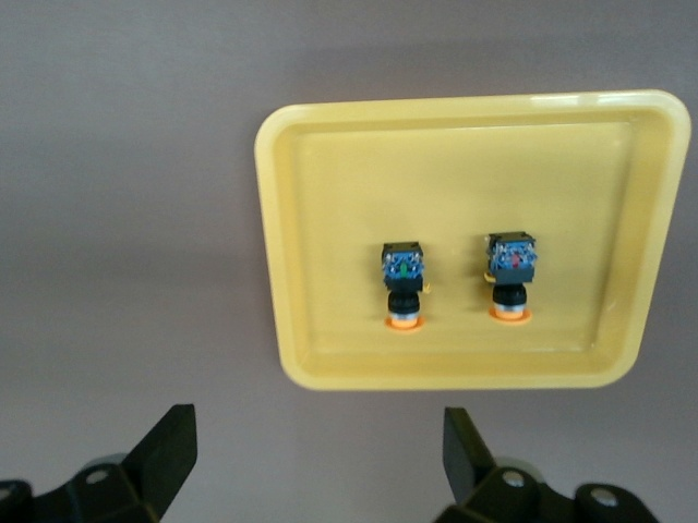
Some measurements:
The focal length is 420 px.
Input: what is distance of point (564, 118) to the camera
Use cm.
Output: 33.3
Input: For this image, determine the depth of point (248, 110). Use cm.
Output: 34.8
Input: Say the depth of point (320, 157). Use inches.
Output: 14.2
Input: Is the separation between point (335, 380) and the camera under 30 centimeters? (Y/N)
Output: N
